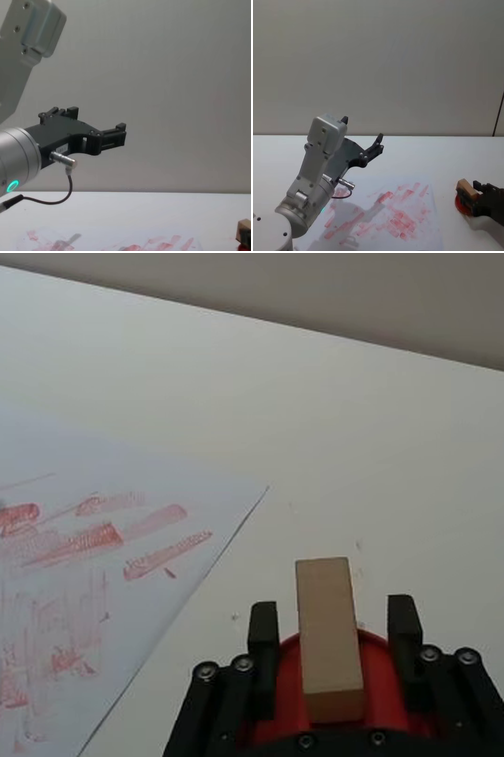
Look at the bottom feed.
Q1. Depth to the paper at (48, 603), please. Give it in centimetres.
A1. Around 24.2 centimetres.

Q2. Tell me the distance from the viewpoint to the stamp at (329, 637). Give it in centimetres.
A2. 15.2 centimetres from the camera.

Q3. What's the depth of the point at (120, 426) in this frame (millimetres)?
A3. 325 millimetres or so.

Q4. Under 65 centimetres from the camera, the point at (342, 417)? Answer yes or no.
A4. yes

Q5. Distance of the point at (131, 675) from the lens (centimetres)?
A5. About 21.5 centimetres from the camera.

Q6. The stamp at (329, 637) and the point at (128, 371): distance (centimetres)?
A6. I'd say 26.8 centimetres.

